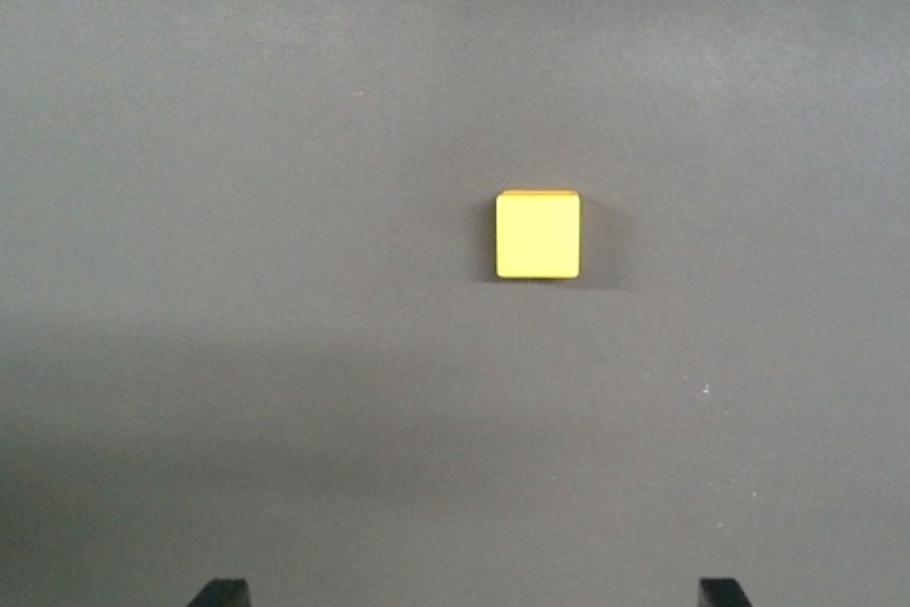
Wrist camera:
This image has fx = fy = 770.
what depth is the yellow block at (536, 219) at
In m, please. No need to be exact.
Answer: 0.46 m
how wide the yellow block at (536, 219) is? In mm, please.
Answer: 50 mm
